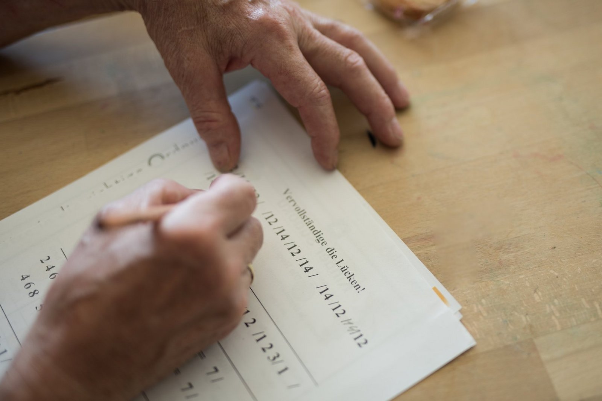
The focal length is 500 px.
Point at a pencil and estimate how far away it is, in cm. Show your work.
Pixel: (134, 216)
Opposite edges: (98, 222), (174, 207)
Span in pixels = √((174 - 98)² + (222 - 207)²) = 77 px
Physical span ≈ 4.8 cm
Distance from the camera = focal length × physical span / span in pixels = 500 × 4.8 / 77 = 31.2 cm
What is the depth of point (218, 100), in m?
0.420
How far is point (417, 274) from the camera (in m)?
0.377
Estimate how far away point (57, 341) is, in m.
0.298
